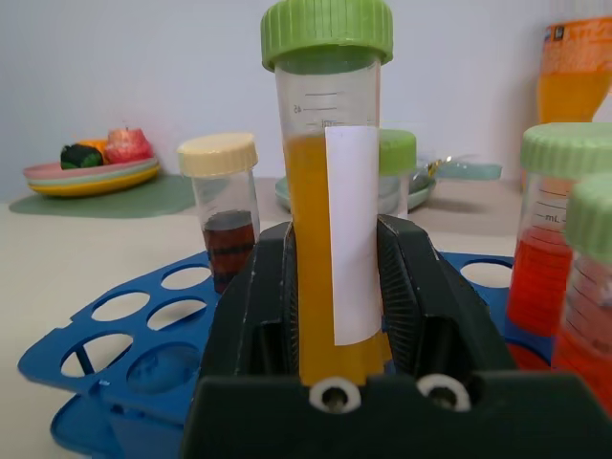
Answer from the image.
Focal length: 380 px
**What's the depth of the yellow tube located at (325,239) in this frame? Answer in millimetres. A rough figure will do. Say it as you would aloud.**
ninety-five millimetres

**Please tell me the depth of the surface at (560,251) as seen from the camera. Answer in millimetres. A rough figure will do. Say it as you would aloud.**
one hundred forty-two millimetres

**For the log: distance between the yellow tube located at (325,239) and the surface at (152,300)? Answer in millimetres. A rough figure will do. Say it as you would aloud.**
one hundred twenty-eight millimetres

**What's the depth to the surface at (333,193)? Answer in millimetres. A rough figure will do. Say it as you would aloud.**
ninety-two millimetres

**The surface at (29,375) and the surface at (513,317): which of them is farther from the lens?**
the surface at (513,317)

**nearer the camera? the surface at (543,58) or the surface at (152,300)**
the surface at (152,300)

